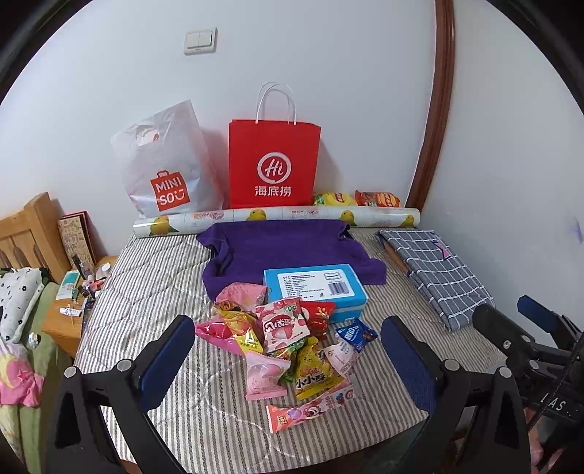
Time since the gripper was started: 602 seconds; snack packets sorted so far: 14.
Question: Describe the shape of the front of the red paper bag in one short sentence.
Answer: The front of the red paper bag is roughly rectangular.

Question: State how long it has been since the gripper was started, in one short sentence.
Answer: The gripper was started 602 seconds ago.

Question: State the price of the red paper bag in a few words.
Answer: Can't tell from the photo.

Question: Where along the depth axis is the rolled paper tube at column 277, row 214, counting from the camera?
Answer: Approx. 559 mm.

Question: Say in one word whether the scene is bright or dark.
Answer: Bright

